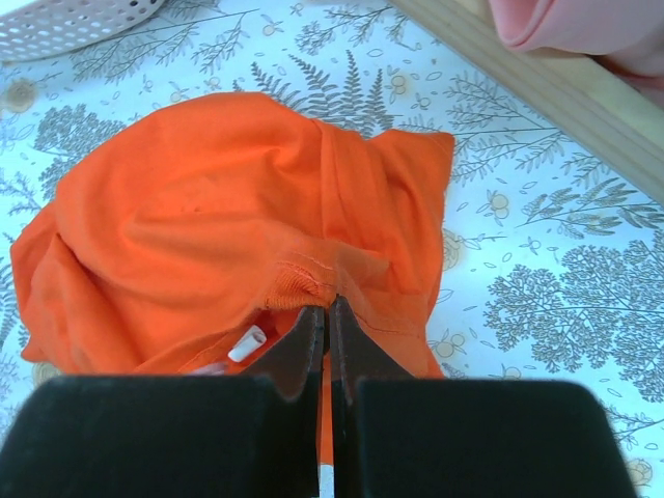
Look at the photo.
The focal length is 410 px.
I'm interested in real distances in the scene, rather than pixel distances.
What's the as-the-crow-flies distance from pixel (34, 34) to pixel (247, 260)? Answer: 0.239m
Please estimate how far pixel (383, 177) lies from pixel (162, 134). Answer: 0.151m
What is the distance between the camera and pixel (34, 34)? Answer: 0.289m
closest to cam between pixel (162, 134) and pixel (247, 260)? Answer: pixel (247, 260)
